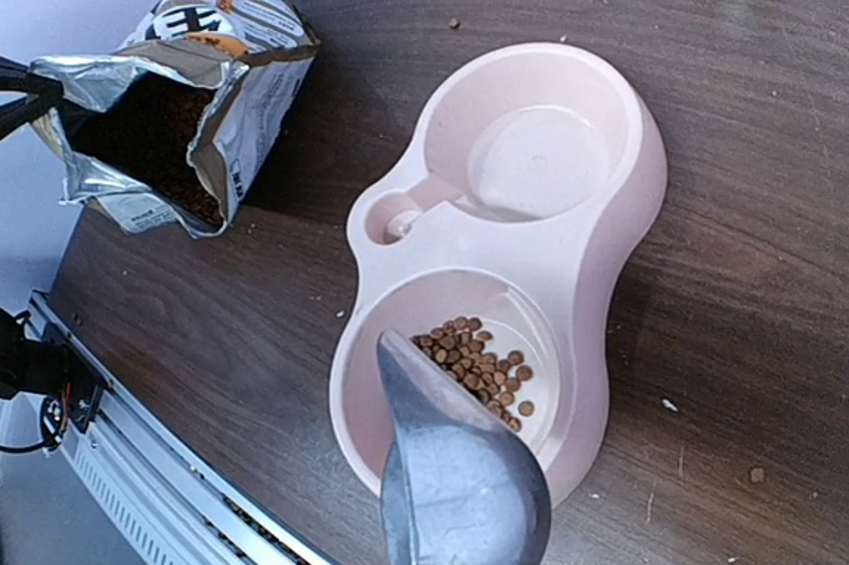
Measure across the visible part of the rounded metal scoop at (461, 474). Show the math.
Actual size ≈ 3.4 cm
Opposite edges: (384, 476), (540, 472)
Apparent size = √((540 - 384)² + (476 - 472)²) = 156 px
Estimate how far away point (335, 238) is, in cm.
36.6
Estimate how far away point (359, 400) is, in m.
0.286
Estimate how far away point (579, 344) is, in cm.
23.3
